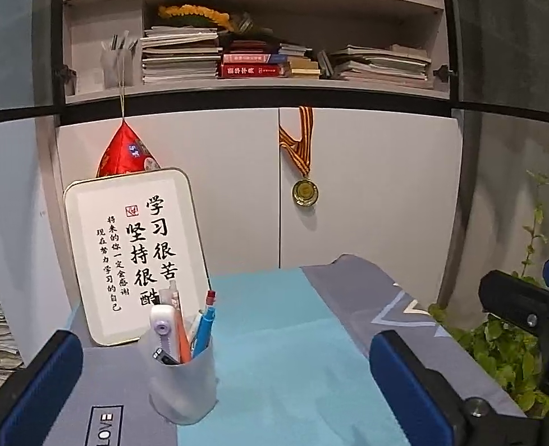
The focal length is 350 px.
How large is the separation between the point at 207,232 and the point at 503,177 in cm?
81.1

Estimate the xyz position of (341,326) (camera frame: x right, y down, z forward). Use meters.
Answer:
(0.103, 0.153, 0.492)

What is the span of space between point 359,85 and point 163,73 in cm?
46.6

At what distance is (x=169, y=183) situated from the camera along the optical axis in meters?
0.493

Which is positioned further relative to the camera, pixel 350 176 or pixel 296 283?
pixel 350 176

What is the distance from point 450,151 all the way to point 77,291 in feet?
3.481

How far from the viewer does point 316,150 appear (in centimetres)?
78.5

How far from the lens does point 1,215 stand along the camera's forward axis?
0.619 meters

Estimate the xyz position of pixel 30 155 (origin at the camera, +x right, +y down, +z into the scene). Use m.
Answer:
(-0.518, -0.153, 0.596)

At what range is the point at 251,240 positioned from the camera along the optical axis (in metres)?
0.826

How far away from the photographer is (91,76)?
703mm

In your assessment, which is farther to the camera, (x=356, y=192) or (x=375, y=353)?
(x=356, y=192)

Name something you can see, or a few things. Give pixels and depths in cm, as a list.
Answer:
- framed calligraphy sign [138,255]: 45.8 cm
- translucent white pen cup [184,387]: 29.4 cm

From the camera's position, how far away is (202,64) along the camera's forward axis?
730mm

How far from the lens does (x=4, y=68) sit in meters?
0.513

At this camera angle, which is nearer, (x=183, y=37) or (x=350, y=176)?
(x=183, y=37)

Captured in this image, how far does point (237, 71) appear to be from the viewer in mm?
714

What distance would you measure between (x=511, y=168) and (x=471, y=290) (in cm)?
40.0
